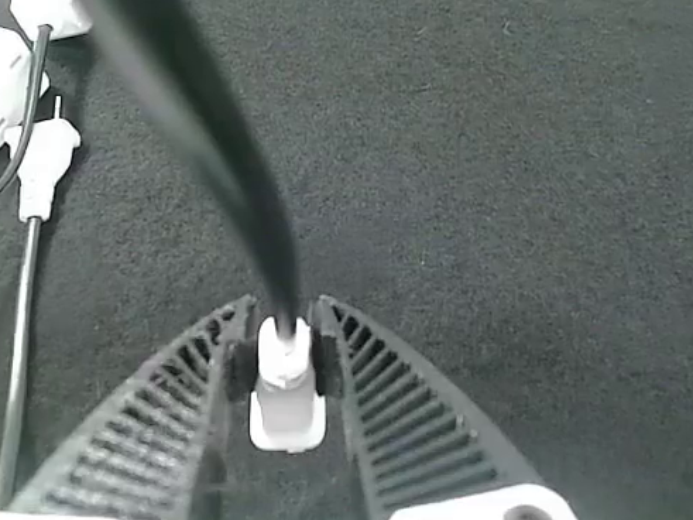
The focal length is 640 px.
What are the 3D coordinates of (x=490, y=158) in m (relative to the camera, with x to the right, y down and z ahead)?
(0.048, -0.033, 0.212)

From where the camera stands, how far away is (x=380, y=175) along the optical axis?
8.44 inches

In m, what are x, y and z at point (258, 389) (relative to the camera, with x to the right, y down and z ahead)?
(-0.017, 0.025, 0.123)

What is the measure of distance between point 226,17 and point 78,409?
166 mm

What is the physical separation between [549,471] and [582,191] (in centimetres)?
8.6

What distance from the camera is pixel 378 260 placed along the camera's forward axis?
19.9 cm

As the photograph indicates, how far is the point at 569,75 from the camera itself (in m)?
0.225

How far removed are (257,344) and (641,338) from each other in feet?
0.368

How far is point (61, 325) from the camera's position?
0.201m

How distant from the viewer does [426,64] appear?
23.7 centimetres

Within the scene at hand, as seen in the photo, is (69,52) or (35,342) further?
(69,52)

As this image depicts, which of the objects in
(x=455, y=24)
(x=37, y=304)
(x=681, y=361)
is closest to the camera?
(x=681, y=361)

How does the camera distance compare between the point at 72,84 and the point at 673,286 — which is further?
the point at 72,84

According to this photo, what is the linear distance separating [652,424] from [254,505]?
0.103 m

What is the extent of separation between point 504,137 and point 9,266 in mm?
172

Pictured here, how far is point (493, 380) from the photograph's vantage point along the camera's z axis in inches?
6.94

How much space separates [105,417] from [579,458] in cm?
12.0

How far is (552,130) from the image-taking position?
21.5 cm

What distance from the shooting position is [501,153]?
21.3 centimetres

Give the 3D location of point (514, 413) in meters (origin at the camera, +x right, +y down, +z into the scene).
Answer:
(0.044, 0.040, 0.171)

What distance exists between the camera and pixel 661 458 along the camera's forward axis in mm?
162

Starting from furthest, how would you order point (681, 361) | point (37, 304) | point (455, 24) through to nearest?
point (455, 24)
point (37, 304)
point (681, 361)

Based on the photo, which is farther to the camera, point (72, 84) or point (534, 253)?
point (72, 84)
